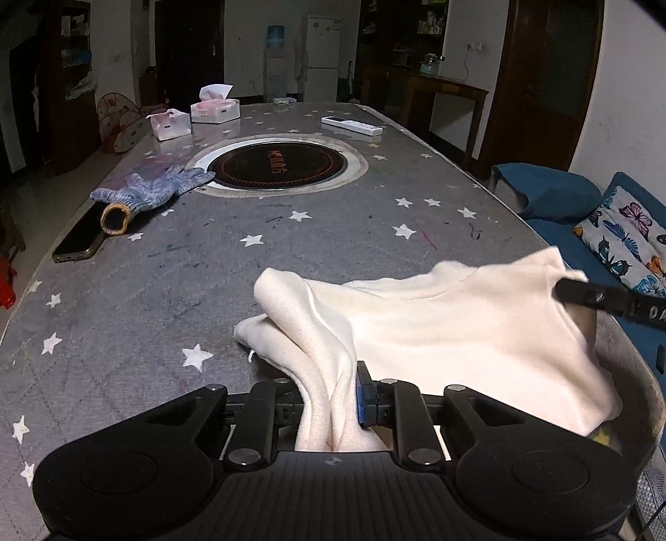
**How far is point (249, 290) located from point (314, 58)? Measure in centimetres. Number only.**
452.2

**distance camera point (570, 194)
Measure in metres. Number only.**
1.017

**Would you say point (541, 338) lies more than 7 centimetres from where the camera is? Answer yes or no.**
Yes.

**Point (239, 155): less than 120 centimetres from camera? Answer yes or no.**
Yes.

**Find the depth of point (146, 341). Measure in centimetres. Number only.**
20.9

